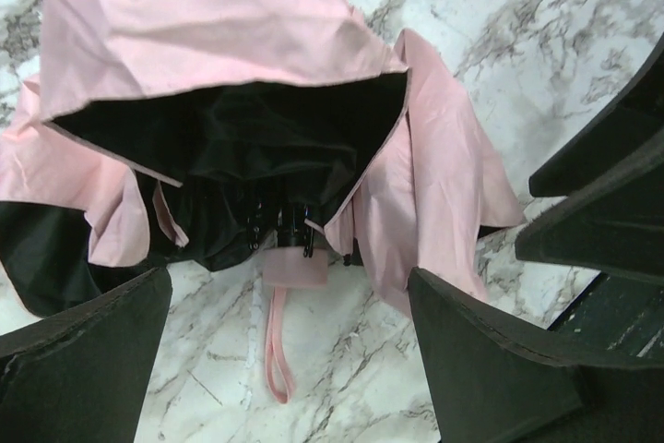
Work out how far left or right the pink strap is from the claw.
-> 1.4 cm left
how far forward along the approach axis is the pink strap relative to the finger tips
a) 5.1 cm
b) 2.5 cm
c) 0.6 cm
d) 1.2 cm
-> b
